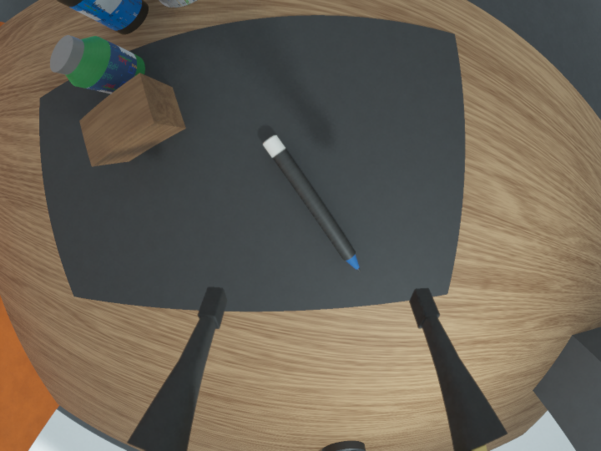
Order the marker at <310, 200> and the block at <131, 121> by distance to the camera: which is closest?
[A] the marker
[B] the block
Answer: [B]
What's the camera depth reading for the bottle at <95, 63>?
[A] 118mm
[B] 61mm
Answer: [A]
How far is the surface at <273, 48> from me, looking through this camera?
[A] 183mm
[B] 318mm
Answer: [A]
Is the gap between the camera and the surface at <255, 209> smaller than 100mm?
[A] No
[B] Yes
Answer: [A]
